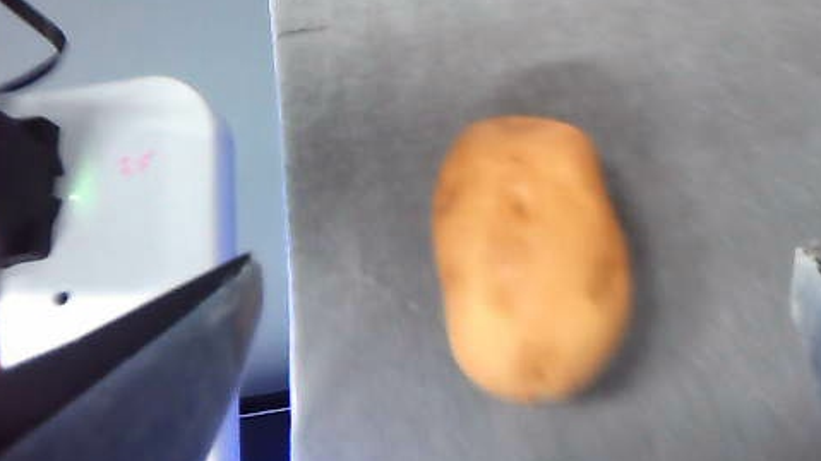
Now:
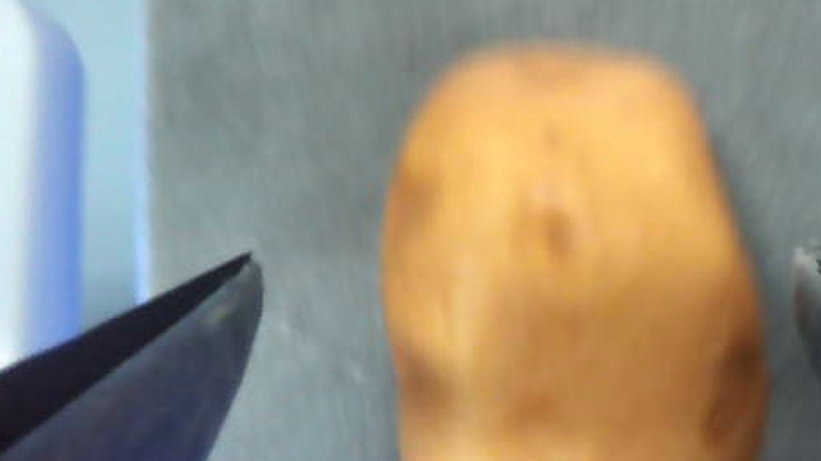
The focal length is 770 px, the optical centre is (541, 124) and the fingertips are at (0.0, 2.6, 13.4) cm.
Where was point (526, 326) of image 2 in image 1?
[506, 257]
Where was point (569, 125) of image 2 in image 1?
[525, 153]
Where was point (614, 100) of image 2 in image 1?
[547, 140]
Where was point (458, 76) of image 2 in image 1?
[467, 133]
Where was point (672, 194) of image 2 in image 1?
[577, 189]
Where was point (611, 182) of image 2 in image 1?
[546, 182]
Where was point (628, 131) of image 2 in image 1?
[550, 157]
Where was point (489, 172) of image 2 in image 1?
[486, 177]
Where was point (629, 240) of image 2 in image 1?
[555, 212]
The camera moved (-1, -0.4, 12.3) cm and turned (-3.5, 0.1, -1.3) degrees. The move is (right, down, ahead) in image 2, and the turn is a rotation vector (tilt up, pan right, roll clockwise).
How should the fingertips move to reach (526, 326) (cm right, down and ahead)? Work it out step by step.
Same point in image 1: (506, 257)
Lens distortion: small
With the camera's turn undone = (506, 257) rotated by (3.5, -0.1, 1.3) degrees = (503, 208)
Disparity in y = 208 - 326 = -118 px
Pixels from centre = 208 - 124 = 84 px
Depth = (focal length * move down - pixels from centre * move ahead) / disparity = (770 * (-0.4) - 84 * 12.3) / (-118) = (-308 - 1033.2) / (-118) = -1341.2 / (-118) = 11.4 cm
Right of the camera = (x - centre x) * depth / focal length = (526 - 541) * 11.4 / 770 = -0.2 cm
Down from the camera = (y - centre y) * depth / focal length = (326 - 124) * 11.4 / 770 = 3.0 cm
From the fingertips = (right, down, depth) - fingertips = (-0.2, 3.0, 11.4) - (0.0, 2.6, 13.4) = (-0.2, 0.4, -2.0) cm
Between the fingers? yes
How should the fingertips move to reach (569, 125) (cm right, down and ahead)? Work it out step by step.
Same point in image 1: (525, 153)
Lens distortion: small
With the camera's turn undone = (525, 153) rotated by (3.5, -0.1, 1.3) degrees = (524, 106)
Disparity in x = 524 - 569 = -45 px
Pixels from centre = 524 - 541 = -17 px
Depth = (focal length * move right - pixels from centre * move ahead) / disparity = (770 * (-1) - (-17) * 12.3) / (-45) = (-770 - (-209.1)) / (-45) = -560.9 / (-45) = 12.5 cm
Right of the camera = (x - centre x) * depth / focal length = (569 - 541) * 12.5 / 770 = 0.5 cm
Down from the camera = (y - centre y) * depth / focal length = (125 - 124) * 12.5 / 770 = 0.0 cm
From the fingertips = (right, down, depth) - fingertips = (0.5, 0.0, 12.5) - (0.0, 2.6, 13.4) = (0.5, -2.6, -0.9) cm
Between the fingers? no
